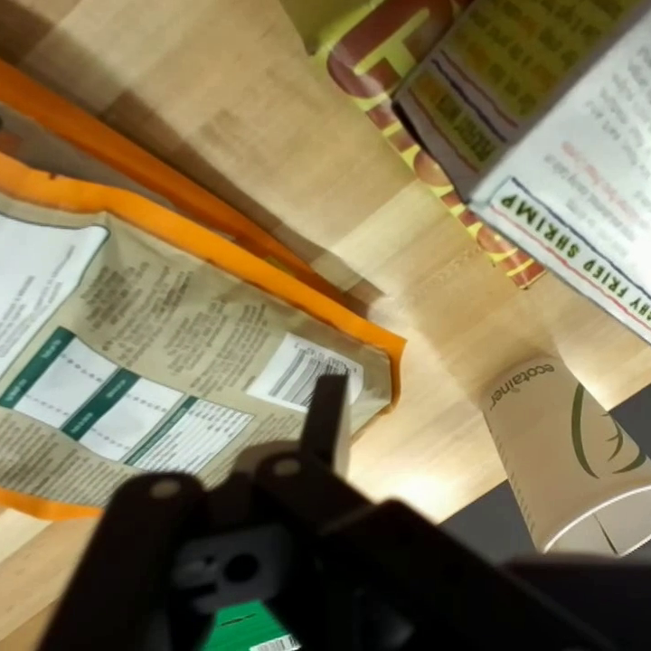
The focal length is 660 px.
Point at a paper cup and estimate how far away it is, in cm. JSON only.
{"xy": [600, 500], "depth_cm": 33.7}
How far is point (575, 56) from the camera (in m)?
0.15
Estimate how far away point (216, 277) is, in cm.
24.4
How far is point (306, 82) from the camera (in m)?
0.24
